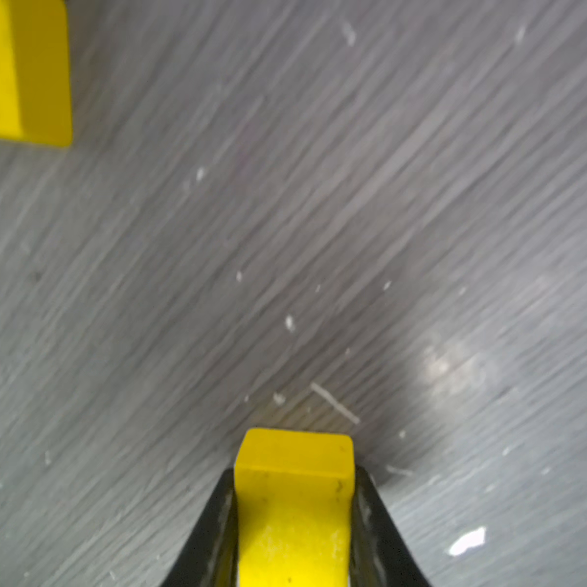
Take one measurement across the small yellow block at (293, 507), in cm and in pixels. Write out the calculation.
Real size: about 2.8 cm
Edge pixels: (237, 507), (350, 507)
Apparent size = 350 - 237 = 113 px
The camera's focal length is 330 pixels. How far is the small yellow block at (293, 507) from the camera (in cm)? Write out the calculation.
Depth = focal length * real size / apparent size = 330 * 2.8 / 113 = 8.2 cm
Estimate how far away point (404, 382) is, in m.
0.086
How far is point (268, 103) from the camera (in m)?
0.074
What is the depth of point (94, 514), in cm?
11.3
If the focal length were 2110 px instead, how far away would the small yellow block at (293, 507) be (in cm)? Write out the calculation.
Depth = focal length * real size / apparent size = 2110 * 2.8 / 113 = 52.3 cm
